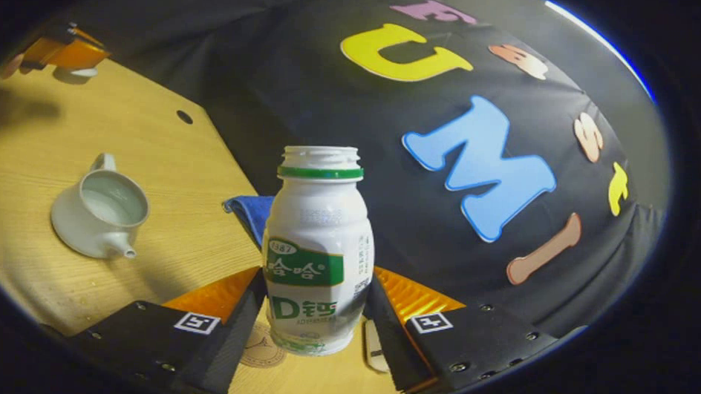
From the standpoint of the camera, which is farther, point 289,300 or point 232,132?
point 232,132

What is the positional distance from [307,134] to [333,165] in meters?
0.473

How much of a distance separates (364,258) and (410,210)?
40.3 cm

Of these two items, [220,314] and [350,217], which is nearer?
[220,314]

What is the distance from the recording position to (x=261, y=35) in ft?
1.757

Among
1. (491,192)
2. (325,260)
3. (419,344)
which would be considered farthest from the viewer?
(491,192)

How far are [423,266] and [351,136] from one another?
1.171 feet

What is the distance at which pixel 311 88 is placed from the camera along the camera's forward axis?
0.552 meters

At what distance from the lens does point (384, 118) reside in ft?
1.753

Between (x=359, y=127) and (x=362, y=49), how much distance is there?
0.262m

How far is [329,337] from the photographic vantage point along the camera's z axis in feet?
0.391

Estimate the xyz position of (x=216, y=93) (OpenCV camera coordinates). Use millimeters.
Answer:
(-364, -340, 559)

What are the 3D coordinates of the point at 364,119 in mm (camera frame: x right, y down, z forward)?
(37, -201, 538)

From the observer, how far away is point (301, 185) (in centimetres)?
10.8

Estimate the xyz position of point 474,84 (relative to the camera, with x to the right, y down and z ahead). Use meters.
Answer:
(0.350, -0.338, 0.533)

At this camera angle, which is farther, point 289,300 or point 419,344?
point 289,300

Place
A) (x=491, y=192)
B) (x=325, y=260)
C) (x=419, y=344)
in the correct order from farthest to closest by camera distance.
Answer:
(x=491, y=192) → (x=325, y=260) → (x=419, y=344)

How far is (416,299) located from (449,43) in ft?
2.465

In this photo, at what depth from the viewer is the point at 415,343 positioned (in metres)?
0.071

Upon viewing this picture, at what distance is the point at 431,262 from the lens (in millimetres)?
483

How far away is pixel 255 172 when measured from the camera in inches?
22.01

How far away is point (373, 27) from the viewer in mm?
534

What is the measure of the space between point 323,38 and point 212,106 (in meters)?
0.373
